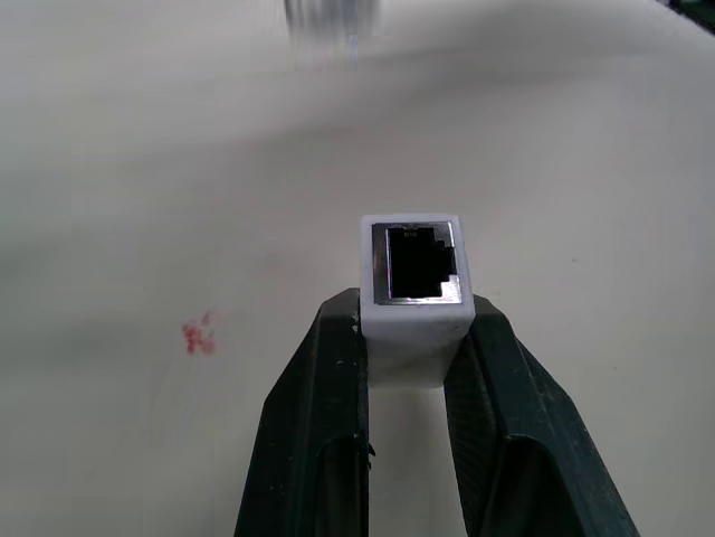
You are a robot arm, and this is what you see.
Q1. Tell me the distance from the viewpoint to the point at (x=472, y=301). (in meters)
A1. 0.075

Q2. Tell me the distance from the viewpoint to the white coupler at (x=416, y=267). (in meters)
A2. 0.079

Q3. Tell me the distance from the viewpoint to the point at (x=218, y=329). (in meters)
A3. 0.120

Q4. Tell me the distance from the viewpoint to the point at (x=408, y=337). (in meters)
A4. 0.077

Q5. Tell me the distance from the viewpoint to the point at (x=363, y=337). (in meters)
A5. 0.077

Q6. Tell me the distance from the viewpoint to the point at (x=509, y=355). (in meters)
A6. 0.071

